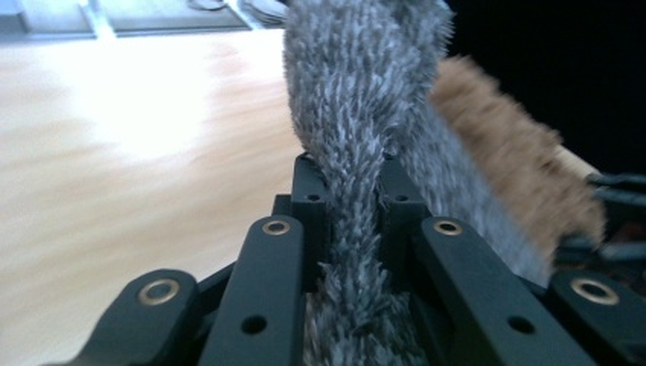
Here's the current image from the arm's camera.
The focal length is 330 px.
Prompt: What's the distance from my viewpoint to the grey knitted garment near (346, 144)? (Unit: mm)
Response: 95mm

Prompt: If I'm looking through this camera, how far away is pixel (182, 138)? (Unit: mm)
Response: 296mm

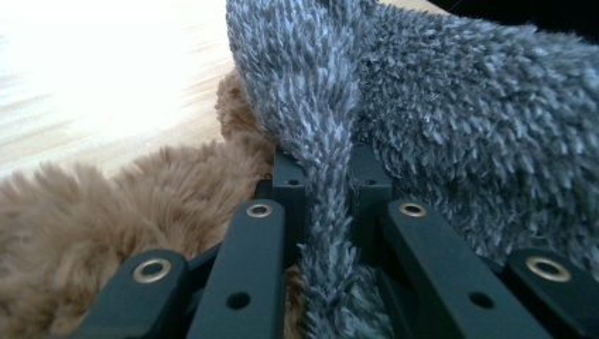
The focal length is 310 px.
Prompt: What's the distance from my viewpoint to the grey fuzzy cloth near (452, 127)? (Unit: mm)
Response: 97mm

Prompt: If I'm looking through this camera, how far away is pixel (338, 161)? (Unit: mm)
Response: 92mm

